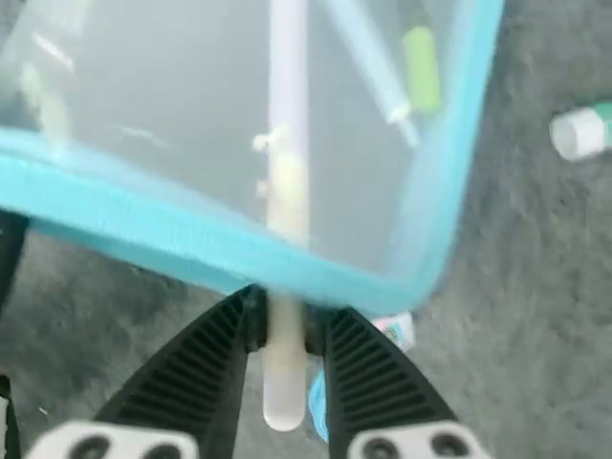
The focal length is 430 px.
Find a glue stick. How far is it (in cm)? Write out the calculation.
Position in the image: (581, 132)
Opposite edges: (578, 109), (591, 156)
Span in pixels = √((591 − 578)² + (156 − 109)²) = 49 px
Real span ≈ 2.2 cm
Depth = focal length × real span / span in pixels = 430 × 2.2 / 49 = 19.3 cm
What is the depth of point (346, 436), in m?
0.07
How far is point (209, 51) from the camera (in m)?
0.19
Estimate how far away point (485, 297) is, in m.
0.22
